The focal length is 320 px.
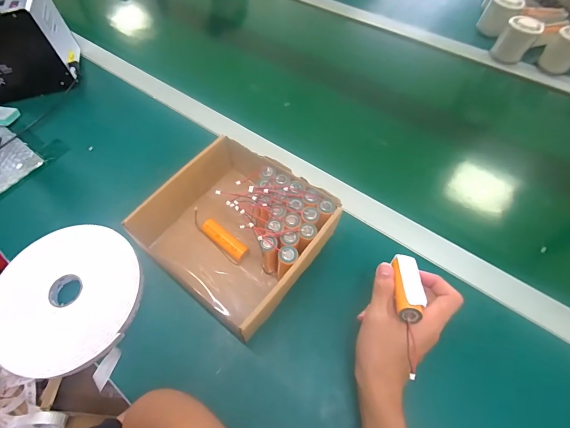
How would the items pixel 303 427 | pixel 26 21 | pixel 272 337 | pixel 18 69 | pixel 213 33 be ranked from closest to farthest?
pixel 303 427 < pixel 272 337 < pixel 26 21 < pixel 18 69 < pixel 213 33

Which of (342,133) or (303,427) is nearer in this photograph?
(303,427)

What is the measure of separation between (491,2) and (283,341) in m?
0.74

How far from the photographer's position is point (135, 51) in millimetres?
1530

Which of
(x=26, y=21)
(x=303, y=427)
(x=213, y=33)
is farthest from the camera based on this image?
(x=213, y=33)

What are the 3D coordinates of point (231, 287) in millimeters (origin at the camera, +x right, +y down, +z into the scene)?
(-70, 94, 400)

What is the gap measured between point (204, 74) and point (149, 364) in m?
1.44

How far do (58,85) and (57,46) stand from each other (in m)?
0.07

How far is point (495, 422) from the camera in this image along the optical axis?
366 millimetres

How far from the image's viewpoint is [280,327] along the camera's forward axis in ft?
1.24

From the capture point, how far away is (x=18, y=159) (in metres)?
0.50

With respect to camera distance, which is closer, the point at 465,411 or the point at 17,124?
the point at 465,411

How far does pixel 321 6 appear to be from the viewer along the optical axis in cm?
84.2

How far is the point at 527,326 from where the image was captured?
0.39 m

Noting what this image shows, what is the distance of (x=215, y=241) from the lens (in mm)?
412

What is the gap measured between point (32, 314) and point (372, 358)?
15.45 inches

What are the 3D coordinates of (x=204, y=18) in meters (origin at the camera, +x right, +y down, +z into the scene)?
(-0.376, -0.897, 1.420)

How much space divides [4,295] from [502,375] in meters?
0.60

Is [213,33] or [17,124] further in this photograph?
[213,33]

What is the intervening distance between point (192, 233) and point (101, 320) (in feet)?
0.50

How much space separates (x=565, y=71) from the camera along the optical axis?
0.62 m

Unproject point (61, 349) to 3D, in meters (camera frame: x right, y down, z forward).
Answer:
(-0.258, 0.156, 0.341)

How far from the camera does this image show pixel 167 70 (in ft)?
5.09
